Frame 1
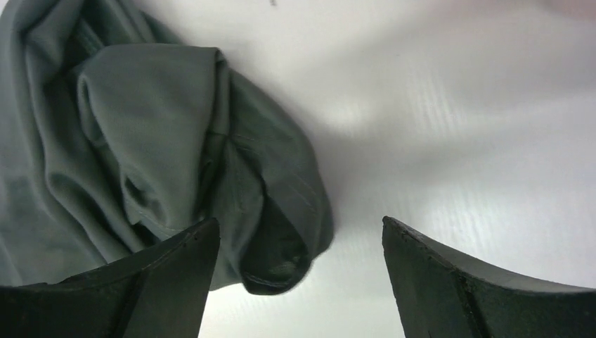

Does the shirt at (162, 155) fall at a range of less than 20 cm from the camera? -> Yes.
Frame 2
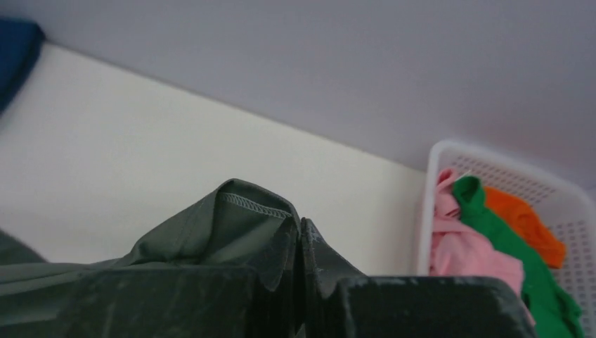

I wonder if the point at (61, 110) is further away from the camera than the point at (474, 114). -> Yes.
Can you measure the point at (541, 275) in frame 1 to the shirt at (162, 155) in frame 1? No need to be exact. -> 21 cm.
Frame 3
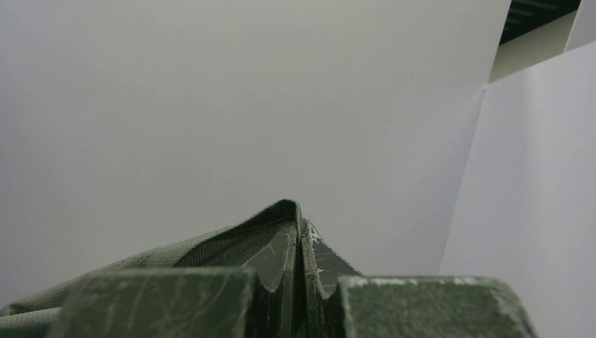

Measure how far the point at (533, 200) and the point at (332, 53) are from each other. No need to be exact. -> 46 cm.
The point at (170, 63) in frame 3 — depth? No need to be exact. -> 65 cm.
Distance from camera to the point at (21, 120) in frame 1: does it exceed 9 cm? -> Yes.
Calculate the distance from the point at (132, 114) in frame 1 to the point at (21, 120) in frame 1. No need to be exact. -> 7 cm.
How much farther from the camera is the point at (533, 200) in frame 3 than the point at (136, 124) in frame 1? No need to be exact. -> 34 cm.
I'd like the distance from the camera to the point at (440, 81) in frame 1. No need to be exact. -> 16 cm.
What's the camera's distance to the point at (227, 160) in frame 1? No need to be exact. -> 17 cm.
